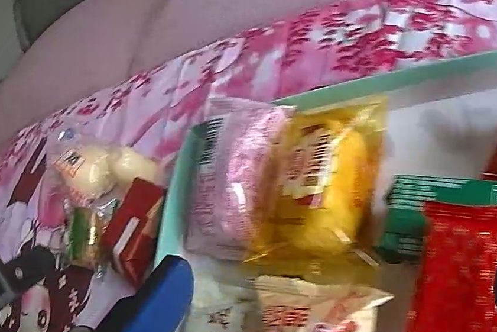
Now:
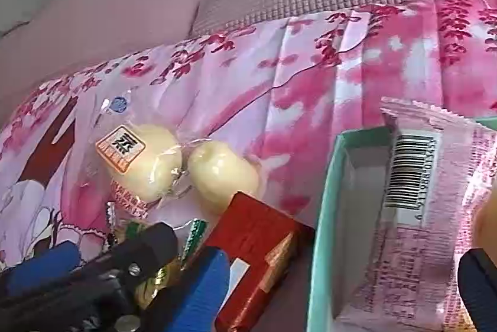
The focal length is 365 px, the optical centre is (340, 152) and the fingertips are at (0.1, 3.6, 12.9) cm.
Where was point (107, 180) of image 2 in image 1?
[65, 186]
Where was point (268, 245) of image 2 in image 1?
[149, 206]
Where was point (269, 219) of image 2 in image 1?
[151, 190]
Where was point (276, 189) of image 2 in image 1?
[166, 174]
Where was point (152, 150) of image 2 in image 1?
[89, 160]
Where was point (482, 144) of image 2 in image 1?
[254, 116]
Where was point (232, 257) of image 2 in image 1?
[130, 217]
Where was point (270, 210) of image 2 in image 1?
[153, 186]
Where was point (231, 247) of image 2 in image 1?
[130, 211]
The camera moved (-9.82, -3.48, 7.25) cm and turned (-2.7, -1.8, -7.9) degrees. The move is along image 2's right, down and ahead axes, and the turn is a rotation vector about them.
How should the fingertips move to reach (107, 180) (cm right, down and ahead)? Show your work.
Same point in image 1: (65, 186)
Lens distortion: too large to triangulate
Depth ≈ 20.2 cm
Right of the camera ≈ -15.2 cm
Down from the camera ≈ 1.9 cm
From the fingertips = (right, down, depth) - fingertips = (-15.2, 1.9, 20.2) - (0.1, 3.6, 12.9) = (-15.3, -1.7, 7.3) cm
Between the fingers? no
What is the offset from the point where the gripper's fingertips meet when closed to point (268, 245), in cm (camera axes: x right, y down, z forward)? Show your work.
Same point in image 1: (149, 206)
Lens distortion: too large to triangulate
Depth ≈ 16.4 cm
Right of the camera ≈ -3.4 cm
Down from the camera ≈ 4.3 cm
From the fingertips = (right, down, depth) - fingertips = (-3.4, 4.3, 16.4) - (0.1, 3.6, 12.9) = (-3.5, 0.7, 3.5) cm
Between the fingers? no
